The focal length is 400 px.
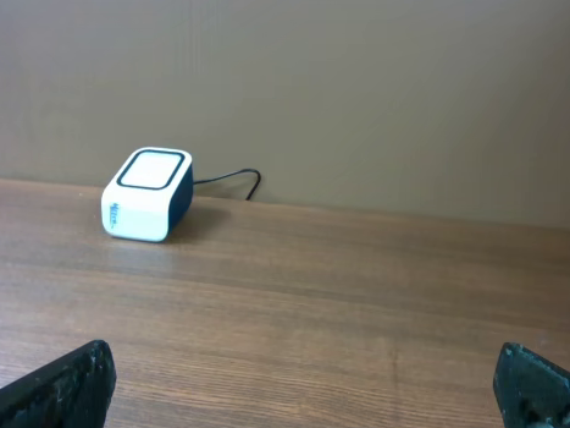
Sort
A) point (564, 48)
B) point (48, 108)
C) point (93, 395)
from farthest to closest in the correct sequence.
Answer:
point (48, 108) → point (564, 48) → point (93, 395)

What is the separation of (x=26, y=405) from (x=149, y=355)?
0.987 feet

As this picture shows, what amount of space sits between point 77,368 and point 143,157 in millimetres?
514

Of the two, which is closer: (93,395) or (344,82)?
(93,395)

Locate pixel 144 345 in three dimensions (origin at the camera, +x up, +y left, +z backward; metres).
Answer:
(-0.117, 0.124, -0.357)

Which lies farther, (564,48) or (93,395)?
(564,48)

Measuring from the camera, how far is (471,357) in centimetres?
35.6

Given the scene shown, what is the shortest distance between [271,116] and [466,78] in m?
0.287

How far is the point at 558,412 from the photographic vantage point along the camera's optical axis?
0.228 feet

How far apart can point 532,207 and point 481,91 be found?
0.691 ft

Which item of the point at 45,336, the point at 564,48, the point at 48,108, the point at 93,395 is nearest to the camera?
the point at 93,395

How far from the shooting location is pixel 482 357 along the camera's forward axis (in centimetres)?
35.6

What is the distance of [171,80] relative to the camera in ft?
1.970

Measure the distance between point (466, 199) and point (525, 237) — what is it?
0.102 meters

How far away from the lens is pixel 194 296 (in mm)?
423

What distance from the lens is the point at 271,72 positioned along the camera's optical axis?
1.896 ft

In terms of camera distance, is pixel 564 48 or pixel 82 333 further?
pixel 564 48

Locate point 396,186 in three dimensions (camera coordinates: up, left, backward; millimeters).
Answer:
(44, -178, -626)

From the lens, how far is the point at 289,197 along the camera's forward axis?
656 mm

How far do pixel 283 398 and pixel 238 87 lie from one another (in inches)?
17.34

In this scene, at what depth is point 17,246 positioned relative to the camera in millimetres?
497

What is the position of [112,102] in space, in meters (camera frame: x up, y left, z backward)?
(0.173, 0.265, -0.625)

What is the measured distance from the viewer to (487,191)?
2.005 feet
